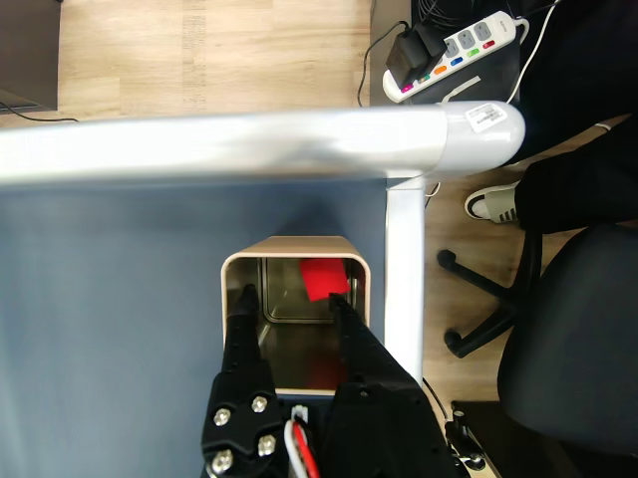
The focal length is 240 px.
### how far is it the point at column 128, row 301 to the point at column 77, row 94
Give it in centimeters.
about 118.8 centimeters

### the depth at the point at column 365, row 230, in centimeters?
about 22.7 centimeters

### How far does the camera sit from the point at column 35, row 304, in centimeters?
about 23.7 centimeters

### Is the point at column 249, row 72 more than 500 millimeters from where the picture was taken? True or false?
true

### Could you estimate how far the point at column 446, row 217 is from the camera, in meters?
about 0.925 meters

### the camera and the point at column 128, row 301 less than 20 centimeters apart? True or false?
false

